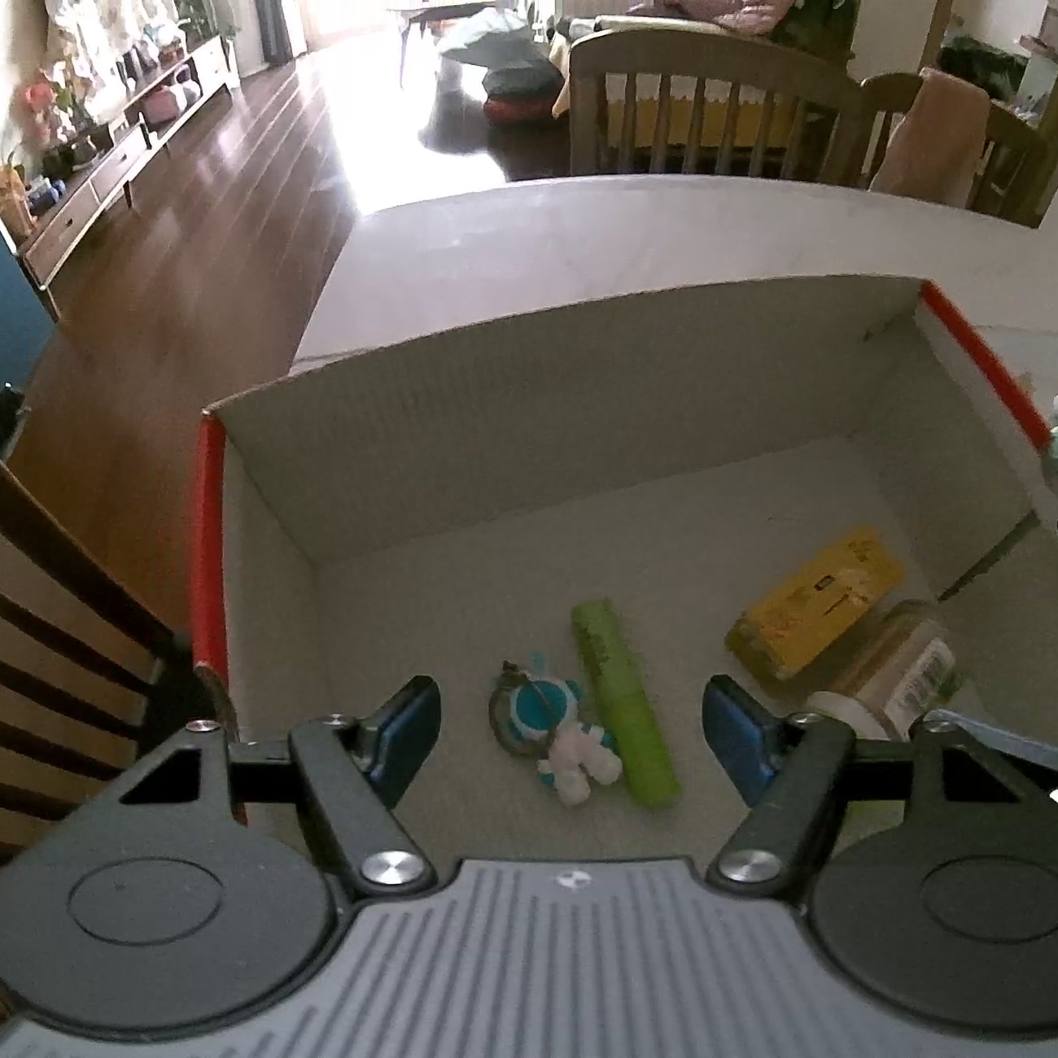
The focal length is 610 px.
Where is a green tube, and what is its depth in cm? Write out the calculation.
Location: (612, 666)
Edge pixels: (587, 602), (659, 806)
Span in pixels = √((659 − 587)² + (806 − 602)²) = 216 px
True span ≈ 8.2 cm
Distance = focal length × true span ÷ span in pixels = 610 × 8.2 ÷ 216 = 23.2 cm
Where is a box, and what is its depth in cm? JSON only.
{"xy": [408, 509], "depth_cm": 24.7}
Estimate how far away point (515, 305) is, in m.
0.347
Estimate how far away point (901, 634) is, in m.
0.202
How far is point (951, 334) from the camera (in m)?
0.207
